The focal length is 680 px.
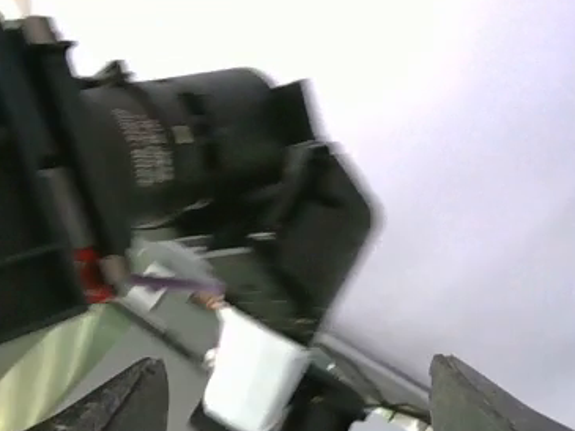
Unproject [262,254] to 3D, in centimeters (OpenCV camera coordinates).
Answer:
(-1.1, 1.8, 30.6)

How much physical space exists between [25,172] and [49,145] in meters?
0.011

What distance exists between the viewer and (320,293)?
1.059ft

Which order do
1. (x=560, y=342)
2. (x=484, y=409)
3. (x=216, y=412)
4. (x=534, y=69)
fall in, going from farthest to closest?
1. (x=560, y=342)
2. (x=534, y=69)
3. (x=216, y=412)
4. (x=484, y=409)

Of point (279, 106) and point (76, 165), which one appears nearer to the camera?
point (76, 165)

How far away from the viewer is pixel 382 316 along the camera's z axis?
2.646 ft

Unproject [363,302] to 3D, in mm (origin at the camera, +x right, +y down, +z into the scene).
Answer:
(90, 105, 807)

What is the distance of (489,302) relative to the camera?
0.742m

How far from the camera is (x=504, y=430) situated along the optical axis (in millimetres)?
95

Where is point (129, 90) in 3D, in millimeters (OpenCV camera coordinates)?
(-59, -46, 263)

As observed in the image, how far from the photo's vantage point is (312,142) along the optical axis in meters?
0.326

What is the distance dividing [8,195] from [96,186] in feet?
0.091

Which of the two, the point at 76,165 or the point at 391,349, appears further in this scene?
the point at 391,349

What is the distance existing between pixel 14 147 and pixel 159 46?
1.743 feet

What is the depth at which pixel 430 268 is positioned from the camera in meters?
0.746

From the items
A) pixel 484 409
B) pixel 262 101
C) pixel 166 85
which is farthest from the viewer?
pixel 262 101

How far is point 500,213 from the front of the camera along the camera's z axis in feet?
2.243

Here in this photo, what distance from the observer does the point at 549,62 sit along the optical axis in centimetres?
59.7

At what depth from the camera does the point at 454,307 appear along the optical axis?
2.501ft

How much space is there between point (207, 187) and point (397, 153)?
1.433 ft

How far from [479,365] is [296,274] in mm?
549

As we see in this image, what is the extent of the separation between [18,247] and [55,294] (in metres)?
0.019

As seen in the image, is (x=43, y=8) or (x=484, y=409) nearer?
(x=484, y=409)
